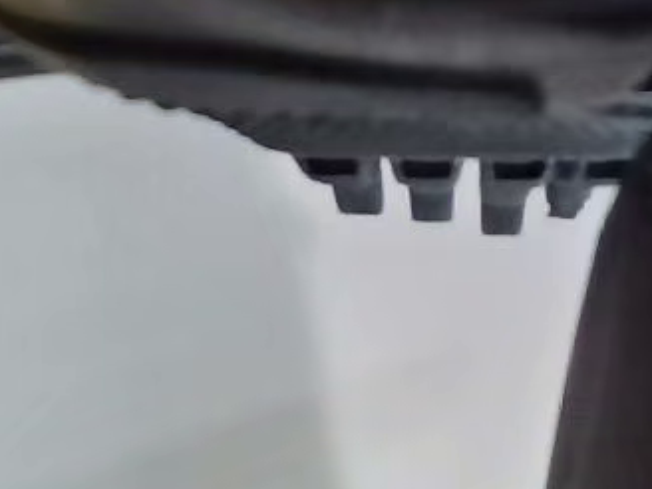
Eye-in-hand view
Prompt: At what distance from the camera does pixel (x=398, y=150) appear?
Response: about 78 millimetres

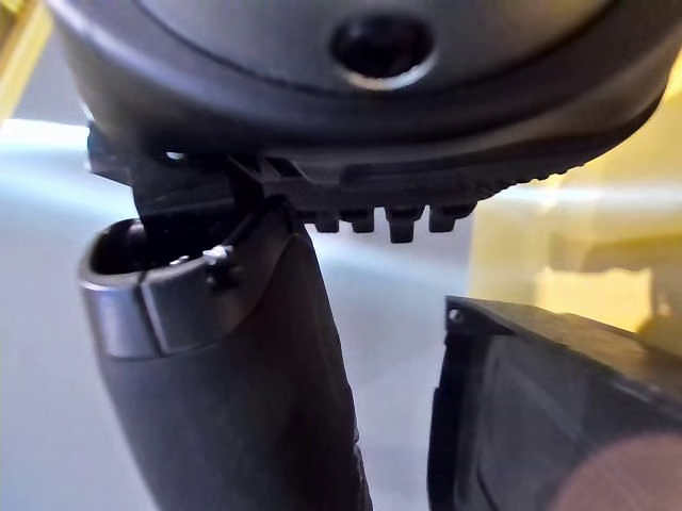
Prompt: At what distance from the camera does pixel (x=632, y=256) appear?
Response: about 155 millimetres

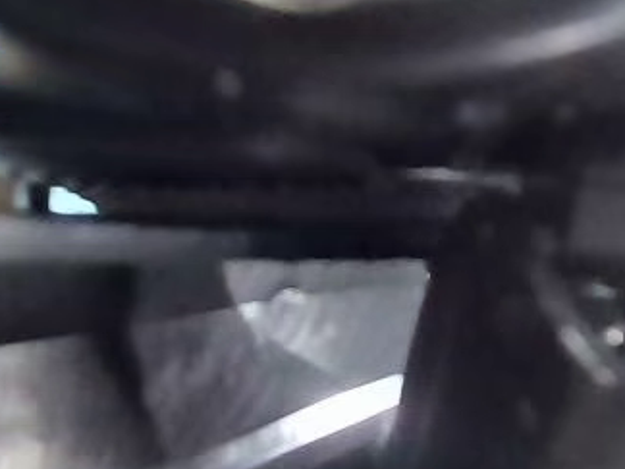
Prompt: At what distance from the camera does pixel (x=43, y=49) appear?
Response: about 54 millimetres

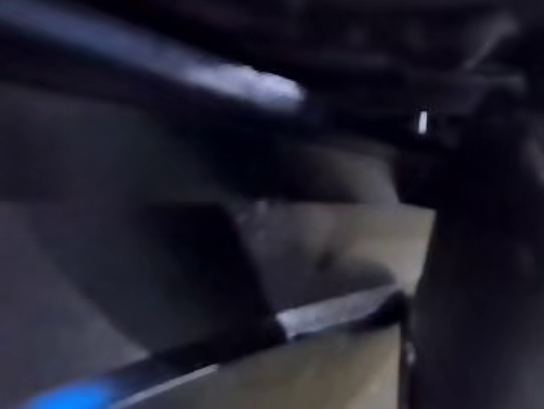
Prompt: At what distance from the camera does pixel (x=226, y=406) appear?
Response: about 80 millimetres

